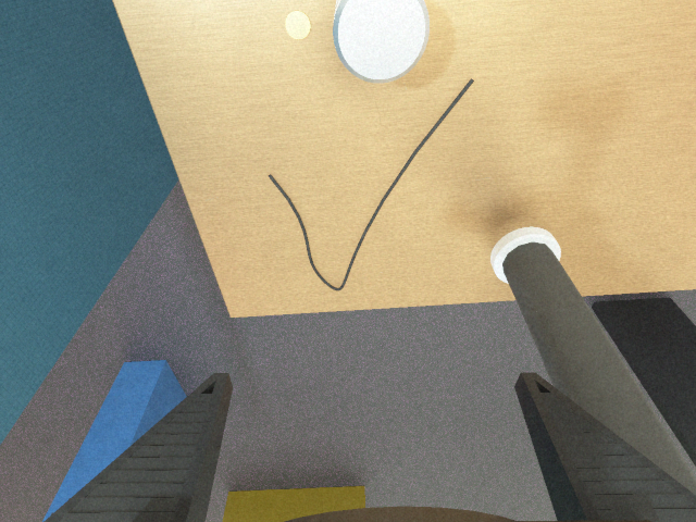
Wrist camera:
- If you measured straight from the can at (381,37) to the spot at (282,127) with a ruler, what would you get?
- 0.185 m
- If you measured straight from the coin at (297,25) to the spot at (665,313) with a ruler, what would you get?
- 1.641 m
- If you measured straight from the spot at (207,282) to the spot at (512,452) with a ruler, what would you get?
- 1.890 m
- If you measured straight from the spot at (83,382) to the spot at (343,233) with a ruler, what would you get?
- 1.830 m
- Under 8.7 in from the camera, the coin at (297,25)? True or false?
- false
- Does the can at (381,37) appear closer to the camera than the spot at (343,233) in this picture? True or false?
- true
